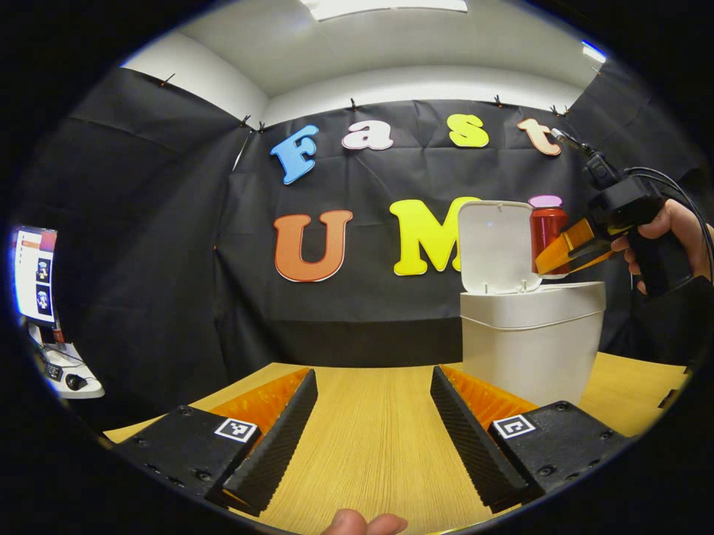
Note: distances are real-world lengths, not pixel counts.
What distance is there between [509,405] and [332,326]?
2.450 feet

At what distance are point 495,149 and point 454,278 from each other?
722 mm

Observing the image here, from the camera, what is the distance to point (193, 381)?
1.987 feet

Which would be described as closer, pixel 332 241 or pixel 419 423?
pixel 419 423

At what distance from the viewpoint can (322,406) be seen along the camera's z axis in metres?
0.449

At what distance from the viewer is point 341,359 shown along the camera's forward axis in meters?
0.779

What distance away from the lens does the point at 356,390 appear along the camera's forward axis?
537 millimetres

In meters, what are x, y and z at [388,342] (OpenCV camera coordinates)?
(0.103, 0.286, 0.758)

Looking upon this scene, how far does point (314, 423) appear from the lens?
36.9 centimetres

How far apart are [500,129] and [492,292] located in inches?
40.13

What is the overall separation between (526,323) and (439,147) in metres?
0.950

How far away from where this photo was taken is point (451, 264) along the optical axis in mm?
806

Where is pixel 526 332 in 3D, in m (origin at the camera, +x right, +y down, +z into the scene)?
(0.188, 0.083, 0.208)

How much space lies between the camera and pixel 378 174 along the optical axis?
0.894 m

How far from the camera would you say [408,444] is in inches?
11.12

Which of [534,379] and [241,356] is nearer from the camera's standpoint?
[534,379]

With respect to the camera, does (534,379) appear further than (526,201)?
No
